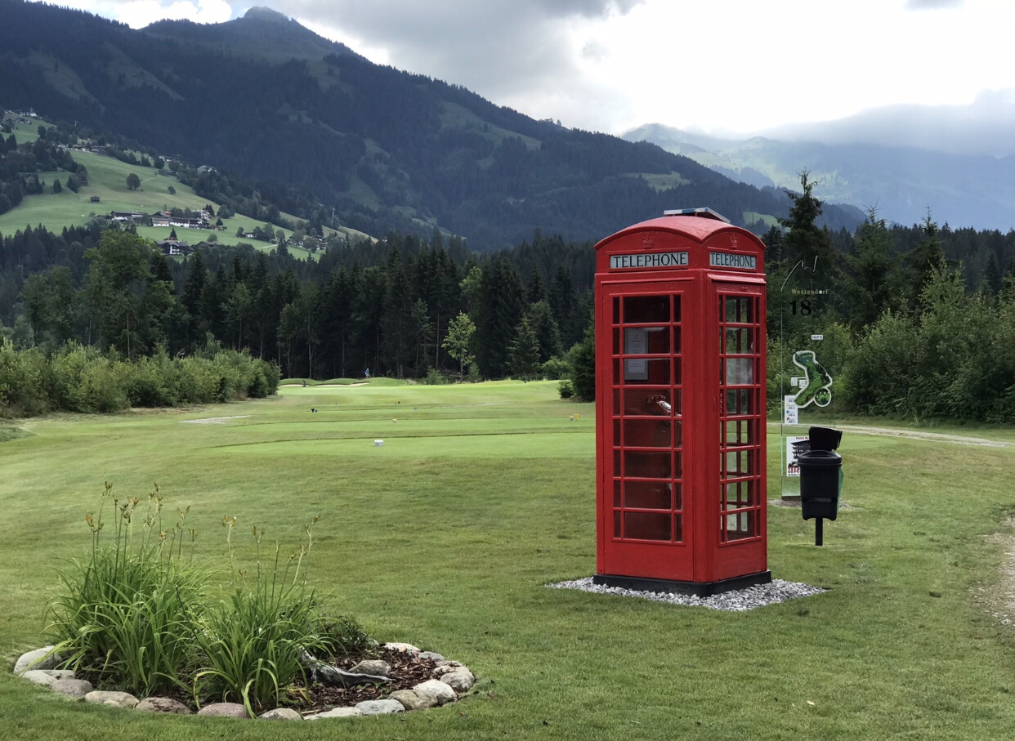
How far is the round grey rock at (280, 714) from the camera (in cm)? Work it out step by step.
Opposite edges: (259, 716), (302, 717)
Actual size ≈ 26.5 cm
Size in the image = √((302 - 259)² + (717 - 716)²) = 43 px
Focal length ≈ 1020 px
Depth = focal length × actual size / size in the image = 1020 × 26.5 / 43 = 628.6 cm
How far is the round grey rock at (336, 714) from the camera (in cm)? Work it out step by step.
Opposite edges: (304, 716), (362, 712)
Actual size ≈ 36.2 cm
Size in the image = √((362 - 304)² + (716 - 712)²) = 58 px
Depth = focal length × actual size / size in the image = 1020 × 36.2 / 58 = 636.6 cm
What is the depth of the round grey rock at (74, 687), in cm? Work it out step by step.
Opposite edges: (51, 683), (93, 690)
Actual size ≈ 27.4 cm
Size in the image = √((93 - 51)² + (690 - 683)²) = 43 px
Depth = focal length × actual size / size in the image = 1020 × 27.4 / 43 = 650.0 cm
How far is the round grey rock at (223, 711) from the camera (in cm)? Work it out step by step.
Opposite edges: (197, 711), (249, 716)
Actual size ≈ 32.0 cm
Size in the image = √((249 - 197)² + (716 - 711)²) = 52 px
Depth = focal length × actual size / size in the image = 1020 × 32.0 / 52 = 627.7 cm
